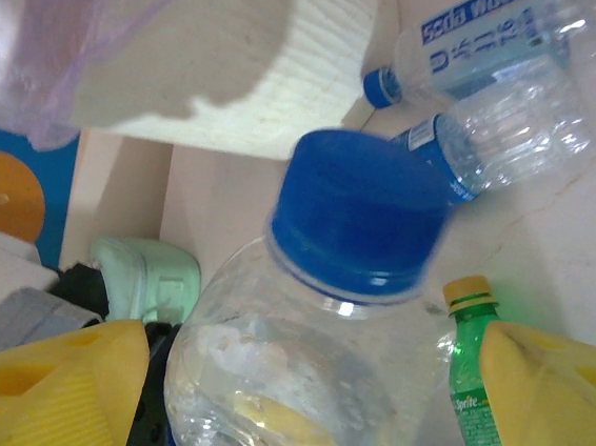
Would rotating the camera to the right push the blue-capped bottle at (529,15) further from the centre of view?
no
Is the blue-capped bottle at (529,15) lost if only the left half of the frame is kept?
yes
After a vertical flip (top swapped with bottom), which half of the image would the green bottle at (469,296) be in, right or left?
right
